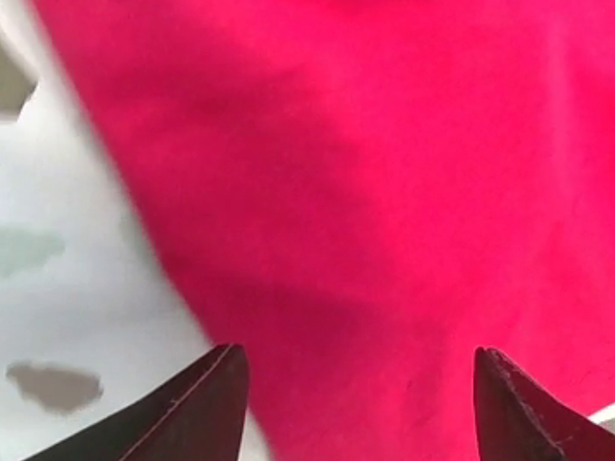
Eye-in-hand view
Input: How far must I push the gripper forward so the fingertips line up with the cloth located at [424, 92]? I need it in cm.
Output: Roughly 6.0cm.
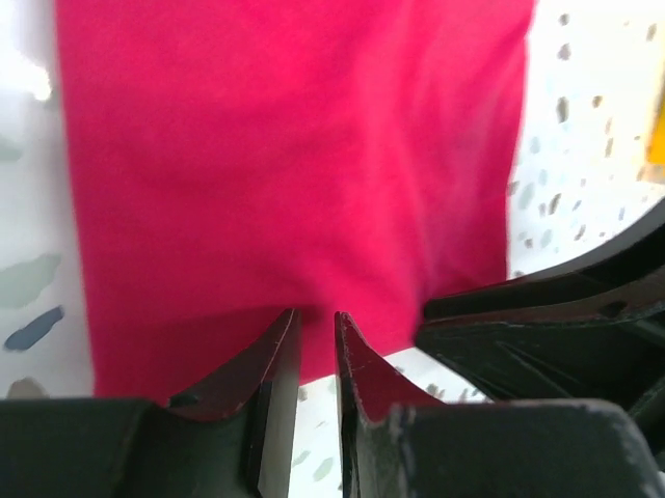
Input: How far must I push the gripper forward so the fingertips line up with the cloth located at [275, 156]? I need it in cm.
Output: Roughly 3.7cm.
